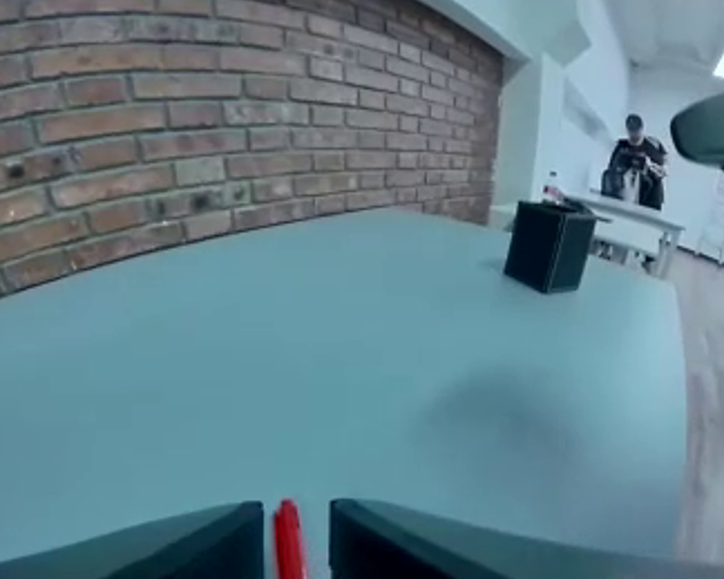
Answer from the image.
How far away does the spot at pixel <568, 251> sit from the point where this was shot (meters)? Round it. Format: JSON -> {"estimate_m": 0.45}
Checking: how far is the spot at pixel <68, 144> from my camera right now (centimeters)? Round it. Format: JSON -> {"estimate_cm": 41}
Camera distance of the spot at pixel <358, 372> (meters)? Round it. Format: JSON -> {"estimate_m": 0.28}
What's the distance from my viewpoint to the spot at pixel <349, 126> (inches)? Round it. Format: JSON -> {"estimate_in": 35}
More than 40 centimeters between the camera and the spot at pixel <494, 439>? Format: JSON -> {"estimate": false}
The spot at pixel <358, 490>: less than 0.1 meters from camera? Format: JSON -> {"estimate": false}
